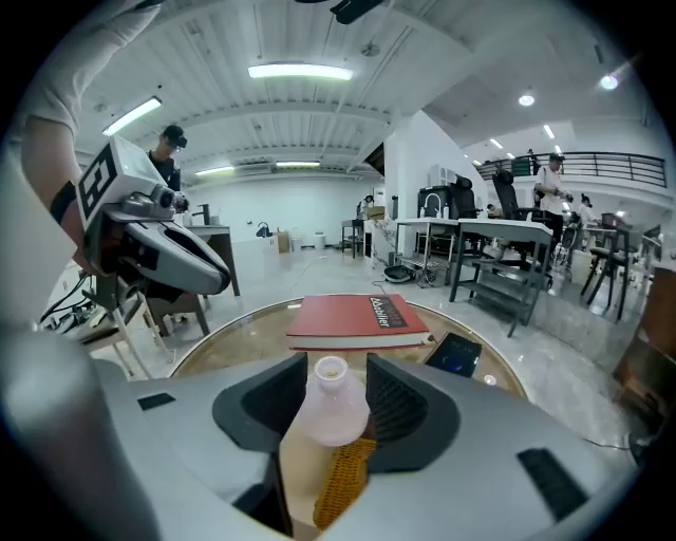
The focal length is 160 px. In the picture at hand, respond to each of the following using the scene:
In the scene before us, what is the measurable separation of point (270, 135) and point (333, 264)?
11.006ft

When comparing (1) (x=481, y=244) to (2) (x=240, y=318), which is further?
(1) (x=481, y=244)

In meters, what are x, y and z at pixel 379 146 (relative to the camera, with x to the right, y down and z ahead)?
(1.031, -3.153, 3.358)

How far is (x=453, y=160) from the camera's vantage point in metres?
3.389

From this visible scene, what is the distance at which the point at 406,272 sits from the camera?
204.4 cm

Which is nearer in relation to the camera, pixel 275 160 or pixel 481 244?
pixel 481 244

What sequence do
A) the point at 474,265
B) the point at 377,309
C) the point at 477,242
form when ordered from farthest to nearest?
1. the point at 477,242
2. the point at 474,265
3. the point at 377,309

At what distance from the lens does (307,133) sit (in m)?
3.006

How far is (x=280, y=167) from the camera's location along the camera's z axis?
178.24 inches

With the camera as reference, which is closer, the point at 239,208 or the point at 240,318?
the point at 240,318

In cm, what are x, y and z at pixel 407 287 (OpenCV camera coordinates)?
(82.1, 20.0, 182.5)

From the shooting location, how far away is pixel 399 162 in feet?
7.454

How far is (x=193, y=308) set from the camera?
2.748ft

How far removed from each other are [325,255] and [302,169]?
10.570 feet

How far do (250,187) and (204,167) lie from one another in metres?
1.632

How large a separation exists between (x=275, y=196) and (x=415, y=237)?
4639 millimetres

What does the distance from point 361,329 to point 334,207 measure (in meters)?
5.683

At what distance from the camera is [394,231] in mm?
2586

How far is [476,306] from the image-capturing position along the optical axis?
1.249 meters

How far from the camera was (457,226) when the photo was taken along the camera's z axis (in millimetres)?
1686

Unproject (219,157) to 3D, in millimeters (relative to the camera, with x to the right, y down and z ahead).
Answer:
(-3158, -2996, 3092)

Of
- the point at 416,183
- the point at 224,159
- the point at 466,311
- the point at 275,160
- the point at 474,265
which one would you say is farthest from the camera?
the point at 275,160

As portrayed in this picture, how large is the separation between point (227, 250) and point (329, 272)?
1.493 m
